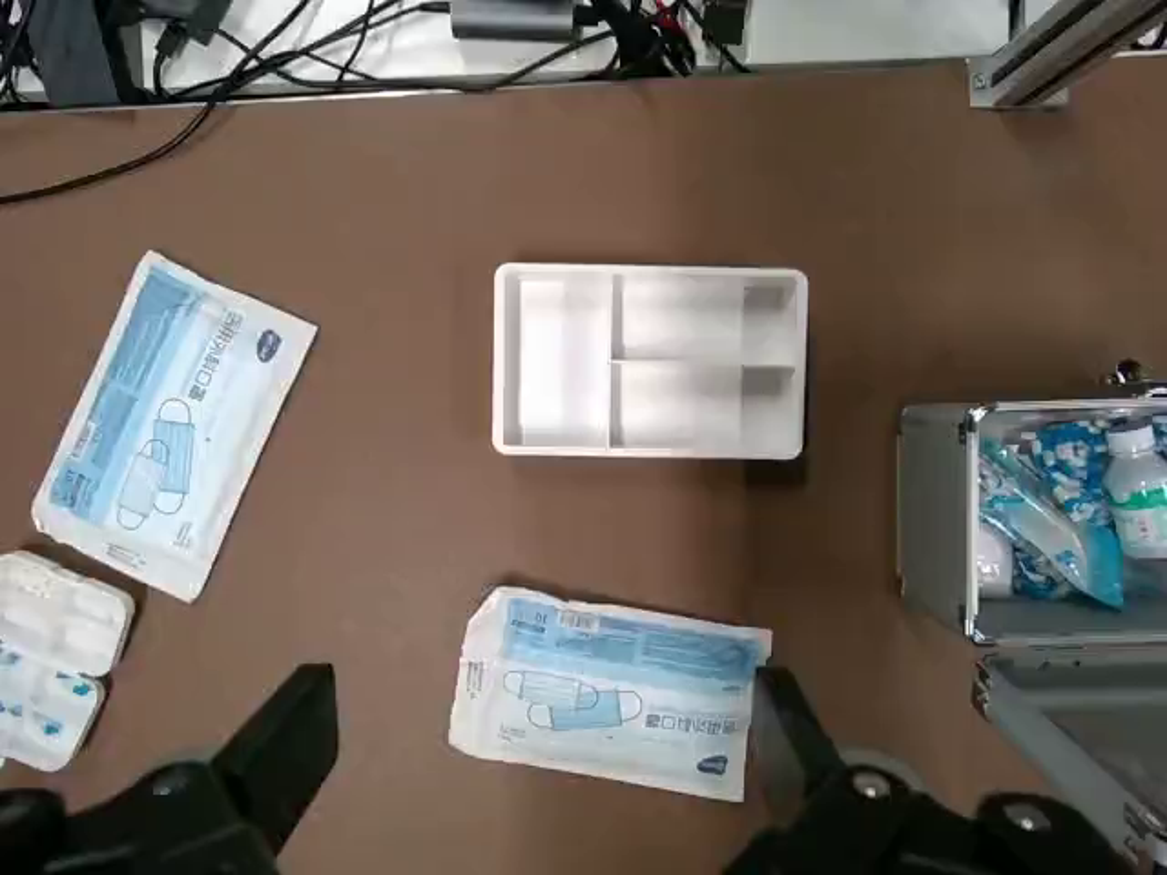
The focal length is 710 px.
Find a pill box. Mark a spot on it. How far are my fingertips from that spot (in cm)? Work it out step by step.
Where the fingertips would meet: at (549, 677), depth: about 15.6 cm
Pill box: at (62, 620), depth: about 56.6 cm
Forward = object depth - fingertip depth = 56.6 - 15.6 = 41.0 cm
Right of the fingertips: about -41.5 cm
Down from the fingertips: about 8.9 cm
Straight-line distance = sqrt(forward^2 + right^2 + down^2) = sqrt(41.0^2 + (-41.5)^2 + 8.9^2) = 59.0 cm
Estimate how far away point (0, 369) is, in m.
0.567
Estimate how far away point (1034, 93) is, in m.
0.532
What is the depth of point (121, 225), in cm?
56.3
